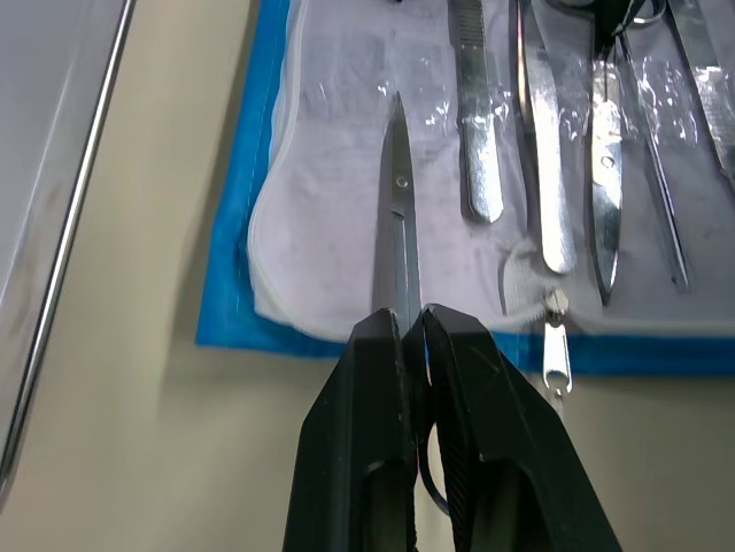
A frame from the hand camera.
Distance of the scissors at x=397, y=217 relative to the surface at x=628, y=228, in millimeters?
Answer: About 68mm, straight-line.
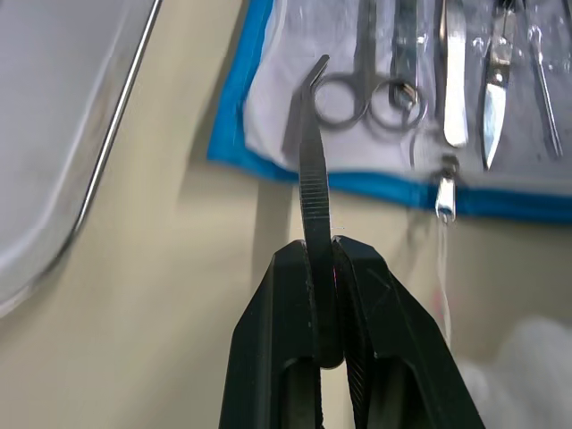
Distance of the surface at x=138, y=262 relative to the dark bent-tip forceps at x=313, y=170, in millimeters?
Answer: About 71mm, straight-line.
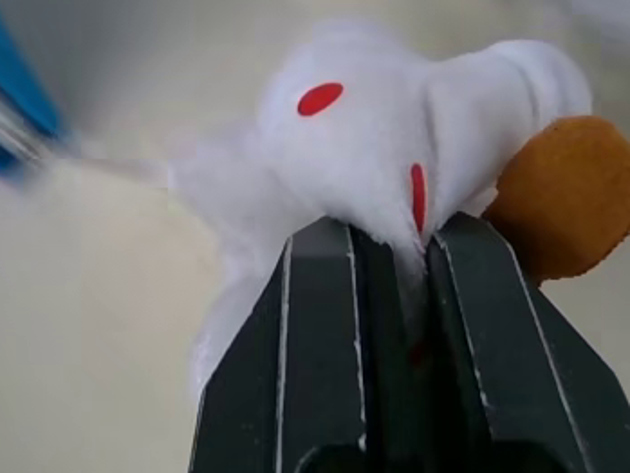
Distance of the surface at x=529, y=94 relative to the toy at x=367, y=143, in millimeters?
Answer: About 26mm, straight-line.
